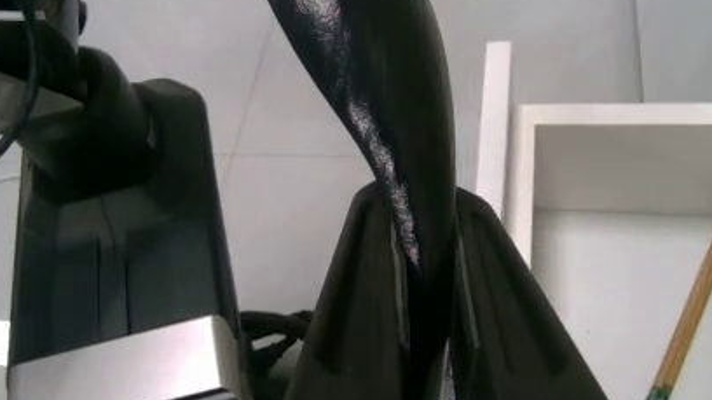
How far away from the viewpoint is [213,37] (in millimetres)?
1375

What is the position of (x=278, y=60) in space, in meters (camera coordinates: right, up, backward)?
(-0.170, 0.307, -1.269)

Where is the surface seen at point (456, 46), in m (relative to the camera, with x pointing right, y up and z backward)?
(0.188, 0.287, -1.064)

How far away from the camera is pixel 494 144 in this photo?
0.384 m

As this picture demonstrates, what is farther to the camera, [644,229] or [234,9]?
[234,9]

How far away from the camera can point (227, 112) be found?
4.076 feet

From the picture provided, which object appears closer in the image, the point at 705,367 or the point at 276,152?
the point at 705,367

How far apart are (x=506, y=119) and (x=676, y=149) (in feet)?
0.453

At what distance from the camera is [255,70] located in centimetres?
127.5

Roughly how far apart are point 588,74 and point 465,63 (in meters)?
0.218

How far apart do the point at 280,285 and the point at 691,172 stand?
70.7 centimetres

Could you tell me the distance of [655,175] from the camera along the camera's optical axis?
17.57 inches

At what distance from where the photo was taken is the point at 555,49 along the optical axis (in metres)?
0.981

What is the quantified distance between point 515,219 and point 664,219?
0.179 meters

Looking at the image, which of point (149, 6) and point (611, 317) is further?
point (149, 6)

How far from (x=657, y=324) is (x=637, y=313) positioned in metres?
0.016

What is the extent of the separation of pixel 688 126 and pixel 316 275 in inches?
27.04

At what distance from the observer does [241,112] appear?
4.031 ft

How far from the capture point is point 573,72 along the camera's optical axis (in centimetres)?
94.9

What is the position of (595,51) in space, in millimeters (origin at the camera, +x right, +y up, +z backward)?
(408, 252, -955)

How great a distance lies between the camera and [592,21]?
0.987 meters
